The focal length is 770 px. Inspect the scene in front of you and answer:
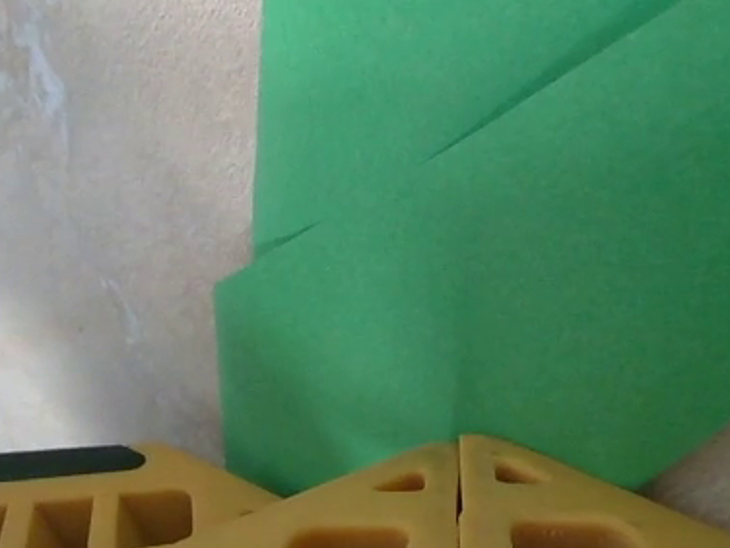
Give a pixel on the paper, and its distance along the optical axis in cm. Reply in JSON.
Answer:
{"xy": [620, 181], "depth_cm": 6.5}

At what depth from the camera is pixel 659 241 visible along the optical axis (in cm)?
6.4

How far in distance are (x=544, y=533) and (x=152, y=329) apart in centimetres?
9.2

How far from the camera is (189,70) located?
109mm

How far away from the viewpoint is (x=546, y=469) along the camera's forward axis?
0.269 ft

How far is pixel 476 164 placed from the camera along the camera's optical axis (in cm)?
7.5

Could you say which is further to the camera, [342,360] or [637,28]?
[342,360]

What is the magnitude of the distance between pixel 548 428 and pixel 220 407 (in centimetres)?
6.8

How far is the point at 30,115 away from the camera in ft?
0.495

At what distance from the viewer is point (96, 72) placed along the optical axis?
128mm

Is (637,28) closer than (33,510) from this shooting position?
Yes

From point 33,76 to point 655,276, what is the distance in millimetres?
122

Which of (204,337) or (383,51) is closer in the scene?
(383,51)

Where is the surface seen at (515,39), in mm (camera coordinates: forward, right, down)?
(68, 14, -21)

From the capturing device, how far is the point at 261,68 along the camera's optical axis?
0.314ft

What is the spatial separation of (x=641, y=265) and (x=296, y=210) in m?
0.047

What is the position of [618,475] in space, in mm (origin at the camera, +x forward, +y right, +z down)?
(78, 26, 21)

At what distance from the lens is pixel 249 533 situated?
0.240 feet
